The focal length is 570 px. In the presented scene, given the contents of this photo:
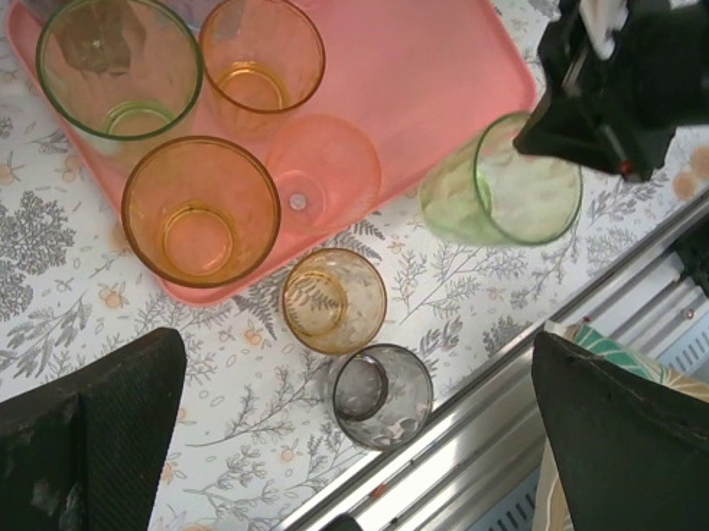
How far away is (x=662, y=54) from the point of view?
0.256m

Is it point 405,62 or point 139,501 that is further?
point 405,62

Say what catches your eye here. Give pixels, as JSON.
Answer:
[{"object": "small amber glass", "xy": [332, 302]}, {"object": "orange glass", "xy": [201, 208]}, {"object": "small grey glass", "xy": [383, 396]}, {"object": "green-rimmed glass", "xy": [119, 61]}, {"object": "pale pink glass", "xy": [321, 183]}]

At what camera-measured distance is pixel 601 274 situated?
0.542m

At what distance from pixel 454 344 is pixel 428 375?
3.89 inches

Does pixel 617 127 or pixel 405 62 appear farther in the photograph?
pixel 405 62

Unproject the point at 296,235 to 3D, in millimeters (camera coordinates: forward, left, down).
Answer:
(456, 46, -24)

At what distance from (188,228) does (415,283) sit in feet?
0.630

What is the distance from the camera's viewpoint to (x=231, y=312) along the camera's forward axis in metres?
0.440

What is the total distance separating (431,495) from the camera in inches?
18.58

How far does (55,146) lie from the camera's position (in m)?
0.416

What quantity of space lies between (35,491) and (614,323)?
1.799 feet

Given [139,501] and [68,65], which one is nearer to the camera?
[139,501]

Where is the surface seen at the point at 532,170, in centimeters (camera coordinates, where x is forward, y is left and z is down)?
(40.3, -12.6, -6.7)

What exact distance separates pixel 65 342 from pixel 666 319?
0.541 meters

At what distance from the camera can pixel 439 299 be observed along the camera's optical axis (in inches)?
19.35

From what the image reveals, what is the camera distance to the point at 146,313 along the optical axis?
16.62 inches

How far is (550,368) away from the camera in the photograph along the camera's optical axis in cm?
13.4
